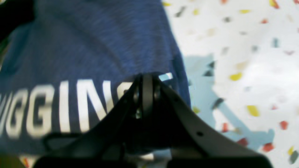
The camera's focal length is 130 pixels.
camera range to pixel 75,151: 50 millimetres.
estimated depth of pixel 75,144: 53 millimetres.
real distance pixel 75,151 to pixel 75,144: 4 millimetres.
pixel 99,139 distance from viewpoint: 57 millimetres.
